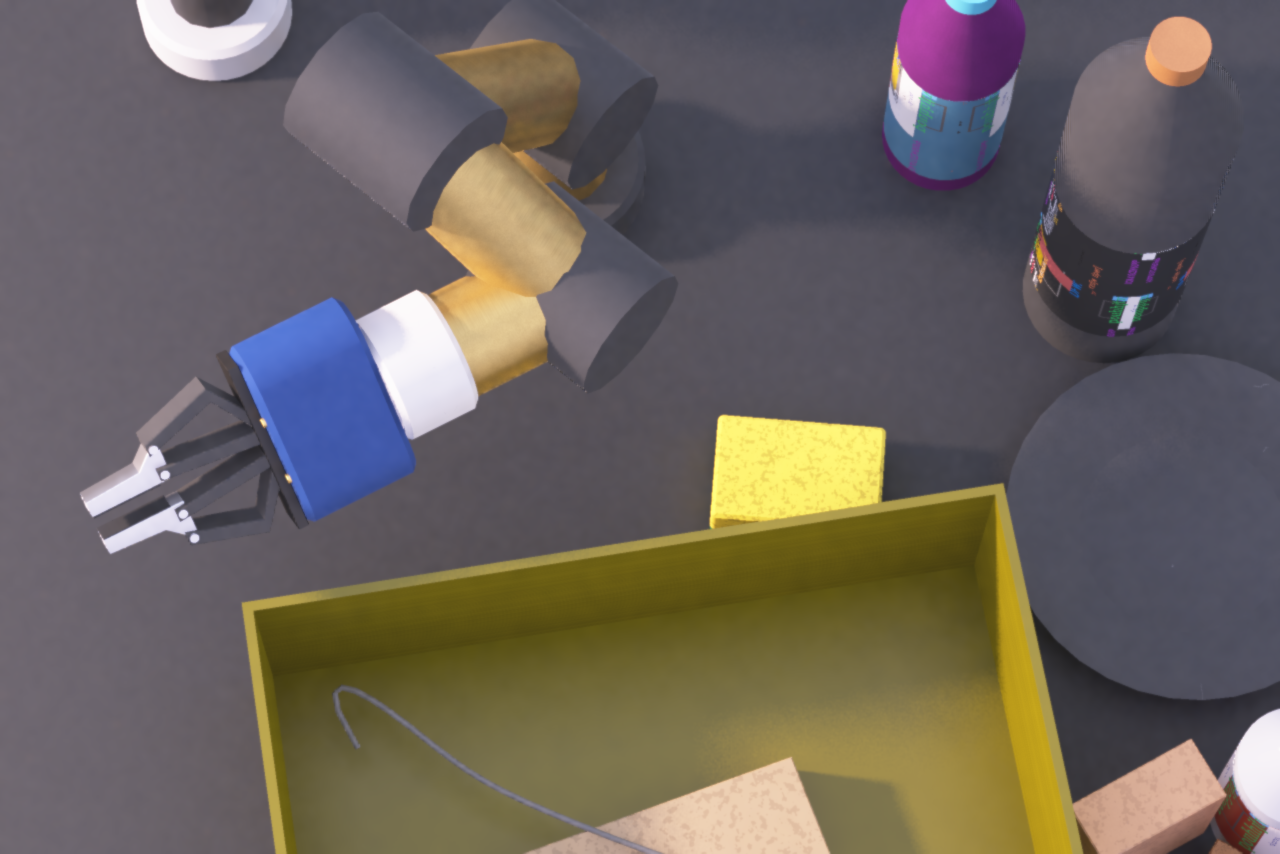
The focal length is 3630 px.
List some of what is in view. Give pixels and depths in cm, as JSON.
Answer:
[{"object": "bottle", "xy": [1132, 193], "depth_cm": 183.5}, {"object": "box", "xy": [1151, 806], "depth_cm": 187.3}]

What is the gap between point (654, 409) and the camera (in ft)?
6.67

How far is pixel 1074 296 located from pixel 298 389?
444 millimetres

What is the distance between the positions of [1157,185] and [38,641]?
2.149 ft

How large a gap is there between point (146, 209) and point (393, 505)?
23.1 centimetres

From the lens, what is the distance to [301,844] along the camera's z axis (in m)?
1.94

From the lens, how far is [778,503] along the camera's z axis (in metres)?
1.98

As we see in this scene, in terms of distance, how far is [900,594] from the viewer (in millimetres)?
1994

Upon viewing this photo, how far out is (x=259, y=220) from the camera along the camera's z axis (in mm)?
2073

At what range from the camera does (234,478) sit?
5.987ft

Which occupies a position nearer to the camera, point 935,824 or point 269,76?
point 935,824

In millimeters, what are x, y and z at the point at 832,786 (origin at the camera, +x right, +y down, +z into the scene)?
(104, 194, 1955)

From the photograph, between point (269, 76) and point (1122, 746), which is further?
point (269, 76)

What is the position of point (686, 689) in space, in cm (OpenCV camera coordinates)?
(2.5, 14.3, 197.3)

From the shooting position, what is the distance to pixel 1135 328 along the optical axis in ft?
6.57

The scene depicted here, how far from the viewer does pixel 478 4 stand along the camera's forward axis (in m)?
2.12

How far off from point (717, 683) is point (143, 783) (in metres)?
0.32
